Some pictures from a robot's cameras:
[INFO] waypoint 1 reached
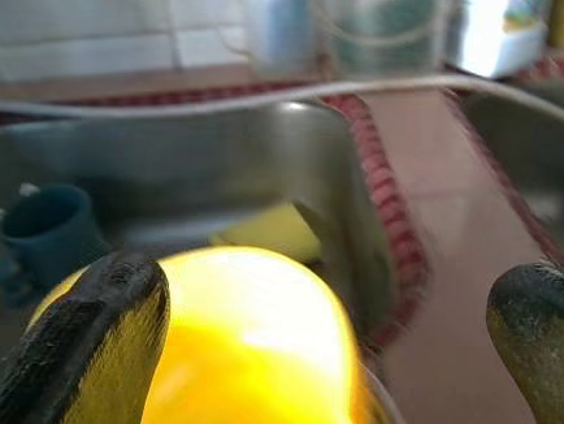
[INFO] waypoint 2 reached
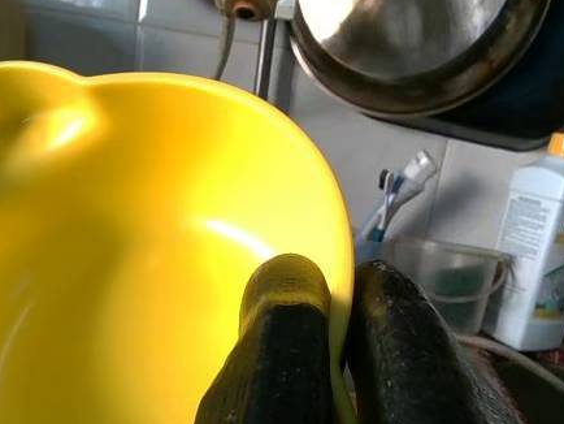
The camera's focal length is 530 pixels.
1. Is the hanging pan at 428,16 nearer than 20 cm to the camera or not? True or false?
false
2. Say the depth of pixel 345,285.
8.9 cm
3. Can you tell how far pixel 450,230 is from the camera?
63.4 cm
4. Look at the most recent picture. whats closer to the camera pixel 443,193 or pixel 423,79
pixel 423,79
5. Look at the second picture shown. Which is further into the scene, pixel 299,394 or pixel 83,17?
pixel 83,17
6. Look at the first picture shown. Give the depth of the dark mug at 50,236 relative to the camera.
45.3 cm
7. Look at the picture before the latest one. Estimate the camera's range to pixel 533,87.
48.5 cm
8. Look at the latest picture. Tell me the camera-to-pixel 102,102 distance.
13.5 cm
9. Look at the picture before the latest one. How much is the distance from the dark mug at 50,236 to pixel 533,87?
45.4 cm
